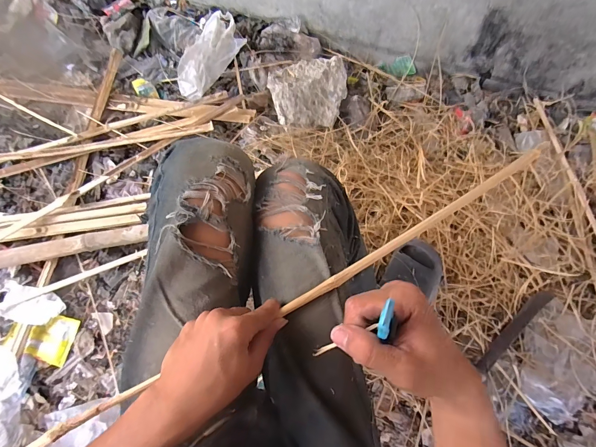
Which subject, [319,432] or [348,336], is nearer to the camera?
[348,336]

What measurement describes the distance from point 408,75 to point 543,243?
620 mm

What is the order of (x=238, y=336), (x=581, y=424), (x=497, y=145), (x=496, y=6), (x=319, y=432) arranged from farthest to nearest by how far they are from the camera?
(x=497, y=145), (x=496, y=6), (x=581, y=424), (x=319, y=432), (x=238, y=336)

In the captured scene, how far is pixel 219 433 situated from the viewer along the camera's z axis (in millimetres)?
371

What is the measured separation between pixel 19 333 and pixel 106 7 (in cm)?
97.2

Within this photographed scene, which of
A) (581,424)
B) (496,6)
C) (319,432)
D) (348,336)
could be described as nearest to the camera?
(348,336)

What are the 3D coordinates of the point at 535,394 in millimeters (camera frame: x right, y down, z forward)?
(522, 377, 689)

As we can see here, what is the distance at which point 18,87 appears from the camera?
0.93 m

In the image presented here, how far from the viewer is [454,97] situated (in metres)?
0.95

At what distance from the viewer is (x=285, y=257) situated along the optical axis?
1.211ft

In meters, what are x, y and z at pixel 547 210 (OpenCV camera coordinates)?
(0.663, -0.034, 0.834)

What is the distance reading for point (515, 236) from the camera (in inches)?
32.26

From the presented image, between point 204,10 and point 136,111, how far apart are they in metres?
0.40

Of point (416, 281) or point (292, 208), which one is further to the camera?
point (416, 281)

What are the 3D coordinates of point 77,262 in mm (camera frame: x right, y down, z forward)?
(-542, 95, 772)

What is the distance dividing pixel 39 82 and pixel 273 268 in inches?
42.69

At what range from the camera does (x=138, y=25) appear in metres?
1.00

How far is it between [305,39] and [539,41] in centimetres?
63.2

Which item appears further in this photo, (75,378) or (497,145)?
(497,145)

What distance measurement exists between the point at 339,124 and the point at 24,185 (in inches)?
33.68

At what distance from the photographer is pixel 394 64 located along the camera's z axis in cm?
100.4

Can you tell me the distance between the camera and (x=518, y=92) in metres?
0.92

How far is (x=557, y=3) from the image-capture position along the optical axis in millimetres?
737
